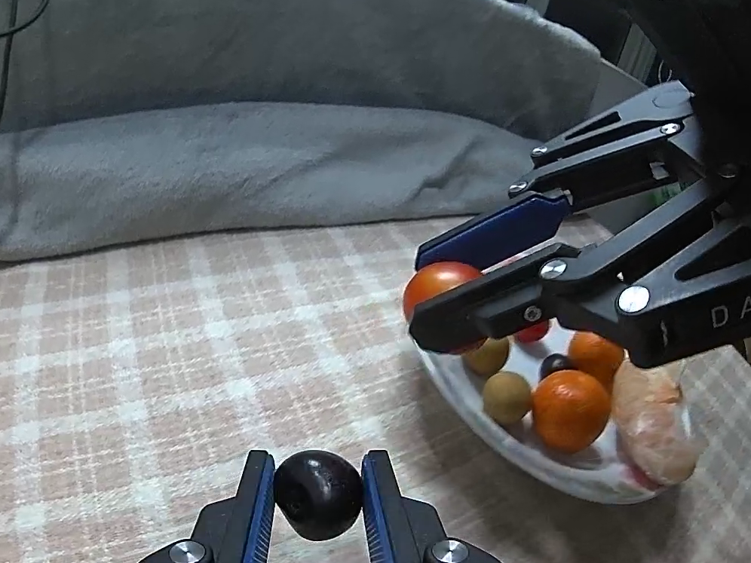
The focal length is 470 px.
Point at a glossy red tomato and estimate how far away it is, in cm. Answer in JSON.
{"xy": [438, 277], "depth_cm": 14.6}
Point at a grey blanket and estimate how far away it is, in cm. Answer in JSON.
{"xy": [203, 77], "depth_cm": 25.9}
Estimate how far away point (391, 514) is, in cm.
9.1
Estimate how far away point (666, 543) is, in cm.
17.2
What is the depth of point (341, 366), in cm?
22.6
